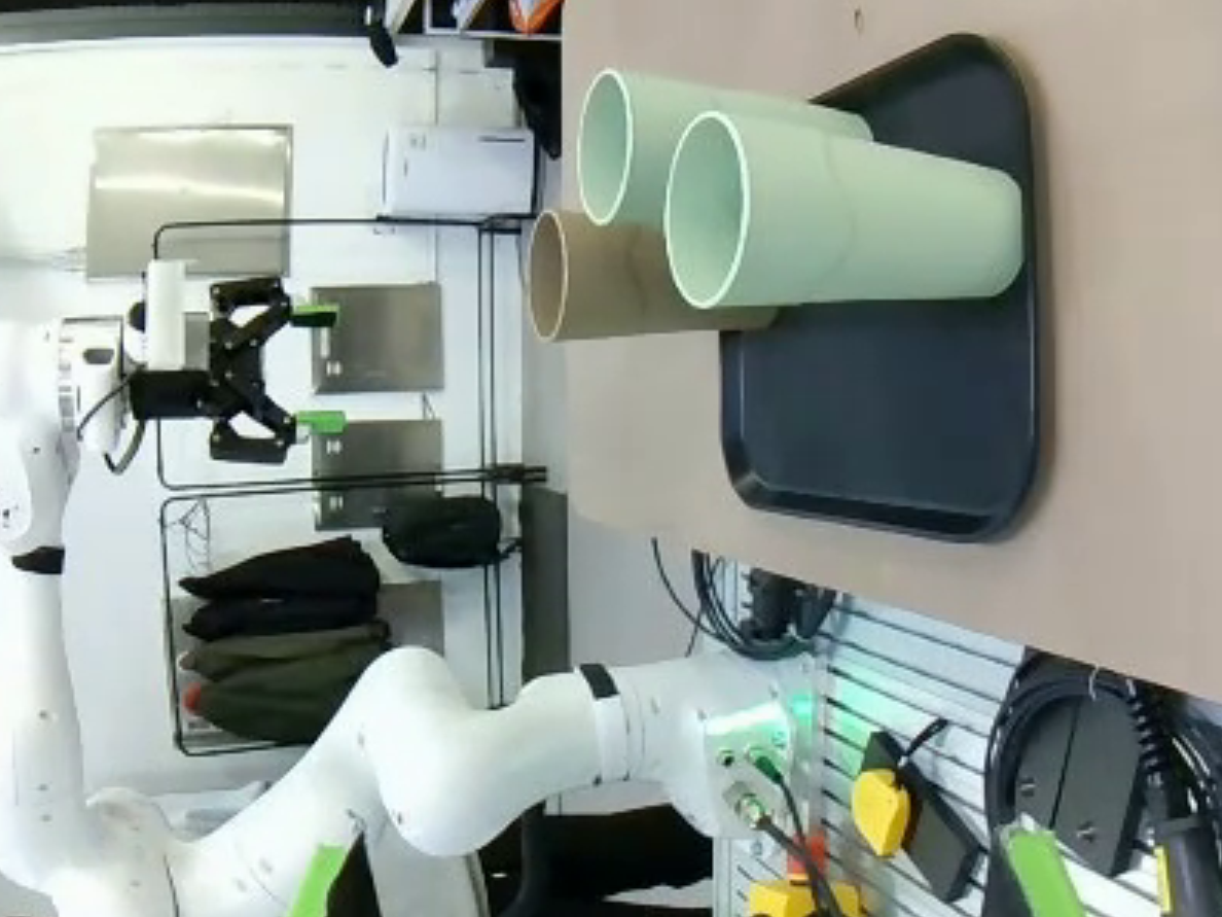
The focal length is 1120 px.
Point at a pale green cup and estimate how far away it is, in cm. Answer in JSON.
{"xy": [785, 217], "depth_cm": 44.5}
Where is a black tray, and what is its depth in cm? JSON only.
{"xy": [868, 412], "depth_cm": 65.7}
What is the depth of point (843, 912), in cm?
95.6
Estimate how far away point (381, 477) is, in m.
4.269
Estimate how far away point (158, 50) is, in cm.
382.1
